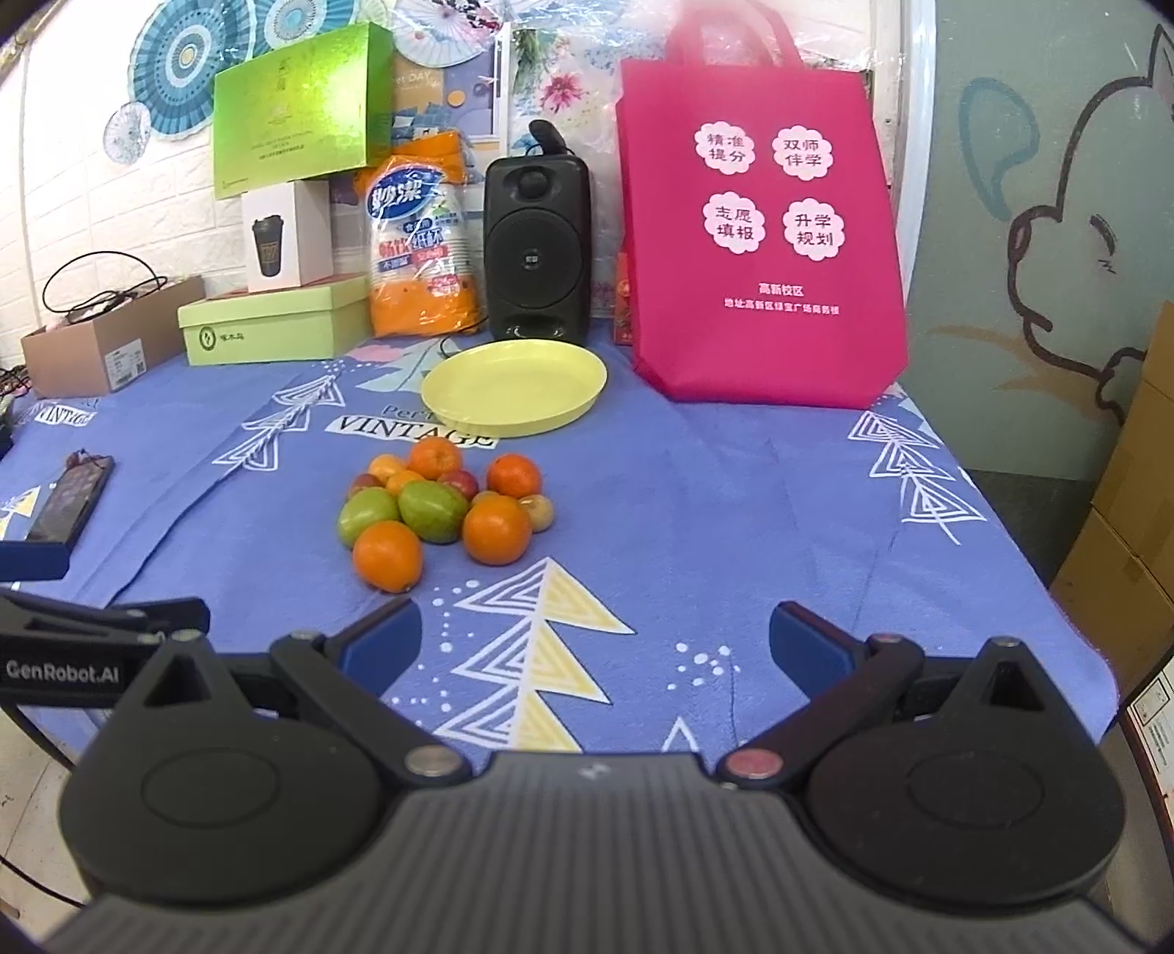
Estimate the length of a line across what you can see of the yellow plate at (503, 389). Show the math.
Real size: about 19.2 cm
Edges: (421, 395), (604, 382)
Size in the image = sqrt((604 - 421)^2 + (395 - 382)^2) = 183 px
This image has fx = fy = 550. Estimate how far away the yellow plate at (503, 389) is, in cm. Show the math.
Distance from the camera = focal length * real size / size in the image = 550 * 19.2 / 183 = 57.7 cm
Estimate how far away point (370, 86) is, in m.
0.554
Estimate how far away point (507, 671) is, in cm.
27.2
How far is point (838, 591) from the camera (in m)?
0.327
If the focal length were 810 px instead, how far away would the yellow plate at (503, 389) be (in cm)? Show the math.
Distance from the camera = focal length * real size / size in the image = 810 * 19.2 / 183 = 85.0 cm
